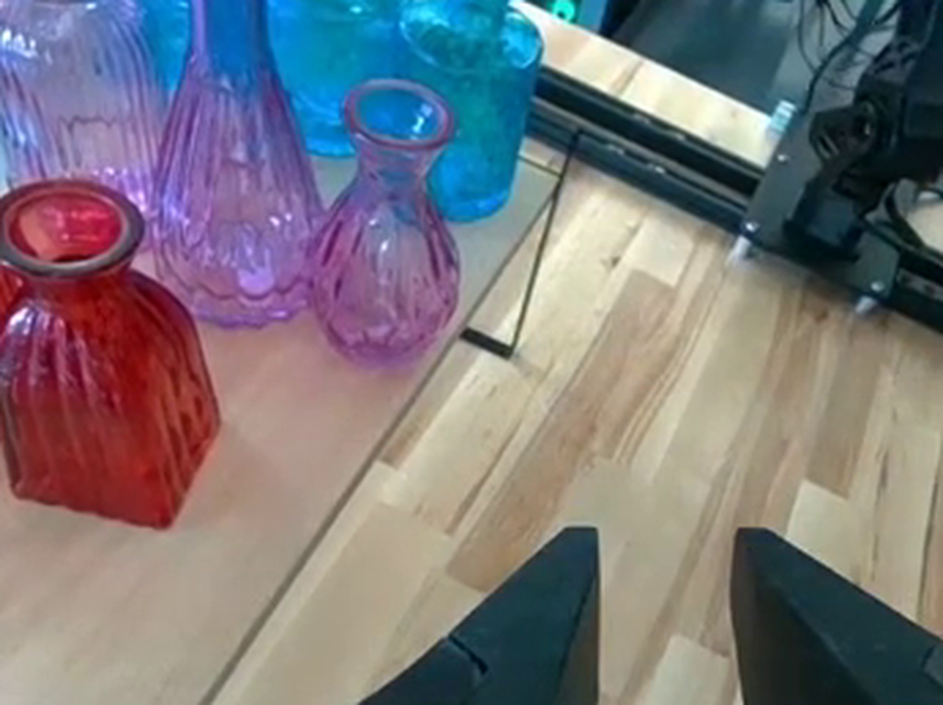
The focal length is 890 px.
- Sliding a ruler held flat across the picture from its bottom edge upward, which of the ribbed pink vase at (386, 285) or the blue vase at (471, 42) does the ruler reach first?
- The ribbed pink vase.
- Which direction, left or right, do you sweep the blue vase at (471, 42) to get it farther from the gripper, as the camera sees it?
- Left.
